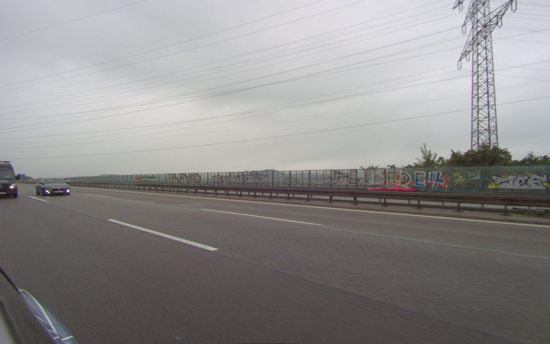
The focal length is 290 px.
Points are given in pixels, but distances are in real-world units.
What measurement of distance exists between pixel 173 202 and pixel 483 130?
4882 centimetres

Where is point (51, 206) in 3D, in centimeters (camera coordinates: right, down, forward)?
(-1130, 177, 1472)

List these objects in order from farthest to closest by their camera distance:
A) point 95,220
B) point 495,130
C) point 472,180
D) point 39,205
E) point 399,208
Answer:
point 495,130 → point 472,180 → point 39,205 → point 399,208 → point 95,220

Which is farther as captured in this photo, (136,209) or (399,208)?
(136,209)

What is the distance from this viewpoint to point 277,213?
1097 centimetres

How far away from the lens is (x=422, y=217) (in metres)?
9.49

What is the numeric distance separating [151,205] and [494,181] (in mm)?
28076

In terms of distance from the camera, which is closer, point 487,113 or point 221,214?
point 221,214

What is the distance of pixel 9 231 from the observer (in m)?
7.89

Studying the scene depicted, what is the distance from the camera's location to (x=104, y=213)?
11314mm

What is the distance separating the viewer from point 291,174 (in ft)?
135

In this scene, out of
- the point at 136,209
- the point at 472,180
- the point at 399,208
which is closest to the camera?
the point at 399,208

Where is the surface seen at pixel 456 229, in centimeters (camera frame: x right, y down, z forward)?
(471, 145, 726)

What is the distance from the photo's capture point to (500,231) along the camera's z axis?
7.13m

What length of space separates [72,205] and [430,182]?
3002cm

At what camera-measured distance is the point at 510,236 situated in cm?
650

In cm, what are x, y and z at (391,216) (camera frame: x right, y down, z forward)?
(420, 153, 992)

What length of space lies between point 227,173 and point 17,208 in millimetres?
37434

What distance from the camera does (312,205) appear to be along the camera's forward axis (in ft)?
44.1

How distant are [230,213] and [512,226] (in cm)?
861

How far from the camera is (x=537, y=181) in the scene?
77.0 ft

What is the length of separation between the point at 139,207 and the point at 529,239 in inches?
548

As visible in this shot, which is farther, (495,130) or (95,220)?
(495,130)
